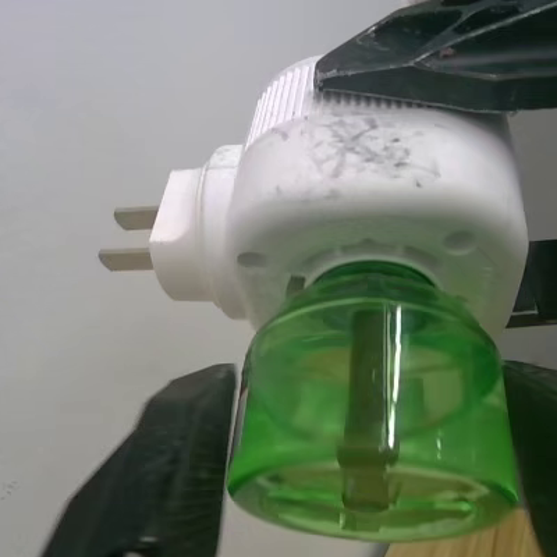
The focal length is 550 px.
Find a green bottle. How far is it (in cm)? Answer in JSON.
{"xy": [371, 435], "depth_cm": 7.3}
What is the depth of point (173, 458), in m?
0.068
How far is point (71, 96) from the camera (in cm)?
22.8
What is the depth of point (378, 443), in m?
0.073
